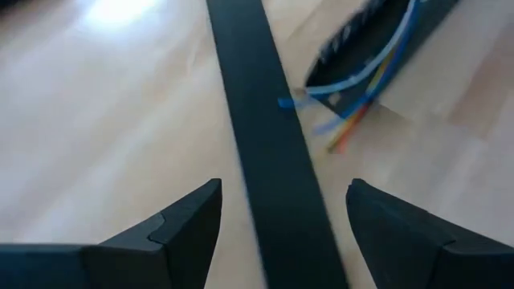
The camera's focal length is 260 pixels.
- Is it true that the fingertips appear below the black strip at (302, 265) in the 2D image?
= no
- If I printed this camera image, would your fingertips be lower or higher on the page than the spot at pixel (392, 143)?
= lower
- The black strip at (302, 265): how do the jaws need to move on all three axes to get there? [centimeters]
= right: 1.8, then down: 7.3, then forward: 3.4
